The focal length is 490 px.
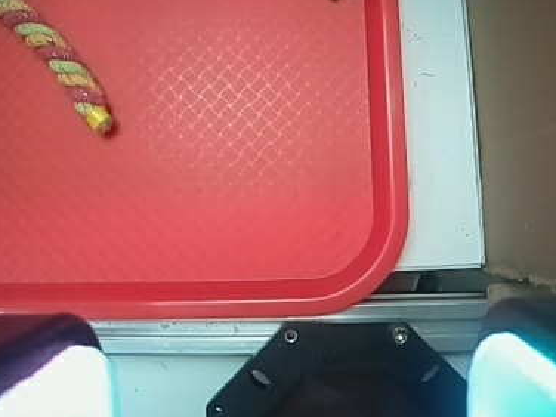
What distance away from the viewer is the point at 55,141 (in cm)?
28.4

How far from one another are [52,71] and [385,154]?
0.667ft

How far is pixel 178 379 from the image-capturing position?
28.5 centimetres

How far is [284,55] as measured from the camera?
0.928 feet

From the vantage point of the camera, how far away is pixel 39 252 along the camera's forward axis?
0.928ft

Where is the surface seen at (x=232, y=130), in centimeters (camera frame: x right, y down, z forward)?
(-2.6, -4.5, 28.3)

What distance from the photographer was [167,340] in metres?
0.28

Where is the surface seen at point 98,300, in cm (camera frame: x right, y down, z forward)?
(-10.0, 5.2, 27.3)

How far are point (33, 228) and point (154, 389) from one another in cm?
11.7

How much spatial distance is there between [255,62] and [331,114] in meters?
0.06

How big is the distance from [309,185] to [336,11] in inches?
4.16

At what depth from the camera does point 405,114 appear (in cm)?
27.6

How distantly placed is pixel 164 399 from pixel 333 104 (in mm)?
197

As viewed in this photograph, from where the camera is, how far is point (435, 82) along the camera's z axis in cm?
28.1

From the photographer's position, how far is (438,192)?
28.1 cm

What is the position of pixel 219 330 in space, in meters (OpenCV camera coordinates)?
(-0.033, 0.069, 0.279)

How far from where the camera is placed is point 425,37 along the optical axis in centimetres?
28.1

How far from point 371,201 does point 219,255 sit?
0.09 metres
